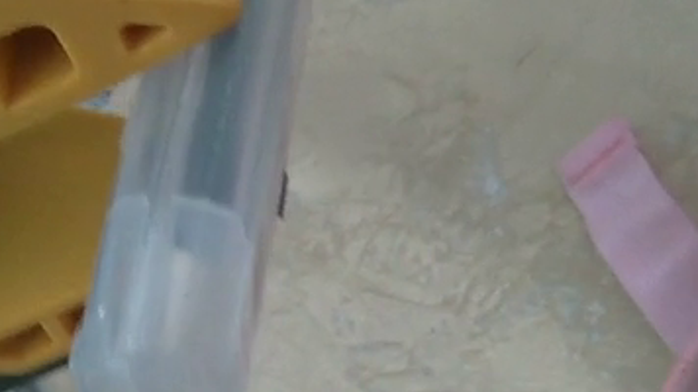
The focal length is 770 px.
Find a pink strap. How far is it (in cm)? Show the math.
Pixel: (649, 242)
Opposite edges: (607, 262), (681, 211)
Apparent span = sqrt((681 - 607)^2 + (262 - 211)^2) = 90 px
True span ≈ 2.6 cm
Depth = focal length * true span / apparent span = 770 * 2.6 / 90 = 22.2 cm
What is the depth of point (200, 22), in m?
0.090
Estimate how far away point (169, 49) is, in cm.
8.9
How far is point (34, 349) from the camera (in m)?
0.127
